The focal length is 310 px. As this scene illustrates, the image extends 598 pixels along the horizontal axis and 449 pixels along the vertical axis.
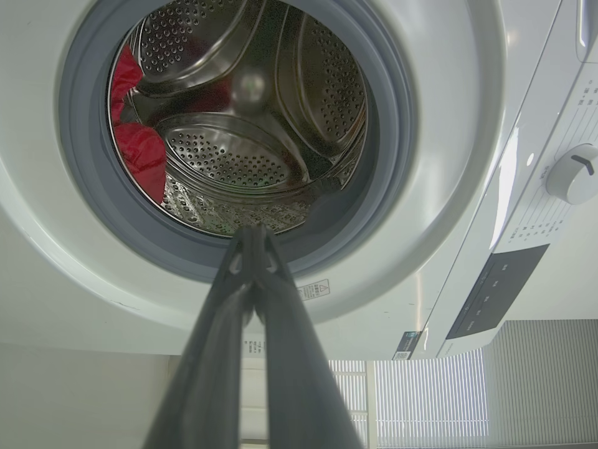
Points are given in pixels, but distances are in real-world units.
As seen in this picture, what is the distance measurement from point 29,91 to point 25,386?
2.196 ft

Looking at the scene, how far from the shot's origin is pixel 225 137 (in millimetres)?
684

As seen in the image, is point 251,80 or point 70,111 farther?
point 251,80

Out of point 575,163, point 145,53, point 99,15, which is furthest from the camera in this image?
point 145,53

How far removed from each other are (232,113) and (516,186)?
527 millimetres

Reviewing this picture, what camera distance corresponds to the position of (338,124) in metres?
0.662

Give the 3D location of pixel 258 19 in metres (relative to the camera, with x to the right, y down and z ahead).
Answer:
(-0.074, -0.382, 0.551)

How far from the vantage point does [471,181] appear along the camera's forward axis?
31.7 cm

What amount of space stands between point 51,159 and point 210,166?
429mm

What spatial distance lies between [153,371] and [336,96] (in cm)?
133.4

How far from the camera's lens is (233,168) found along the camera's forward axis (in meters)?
0.725

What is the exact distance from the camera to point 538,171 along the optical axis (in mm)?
323

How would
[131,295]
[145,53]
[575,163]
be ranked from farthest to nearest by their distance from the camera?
[145,53] > [131,295] > [575,163]

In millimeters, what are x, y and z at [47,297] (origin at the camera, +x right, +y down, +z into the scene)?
(-333, 98, 366)

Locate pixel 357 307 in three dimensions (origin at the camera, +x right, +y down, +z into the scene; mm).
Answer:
(73, 106, 408)

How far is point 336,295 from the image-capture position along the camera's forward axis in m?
0.416

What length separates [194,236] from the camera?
1.386 ft

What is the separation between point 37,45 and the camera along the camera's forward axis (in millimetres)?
230

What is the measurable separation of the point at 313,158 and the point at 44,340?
2.020 feet

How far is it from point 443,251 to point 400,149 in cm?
13.1

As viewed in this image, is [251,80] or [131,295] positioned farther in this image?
[251,80]

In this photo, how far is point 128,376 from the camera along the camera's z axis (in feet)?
3.463

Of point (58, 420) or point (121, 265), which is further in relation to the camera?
point (58, 420)
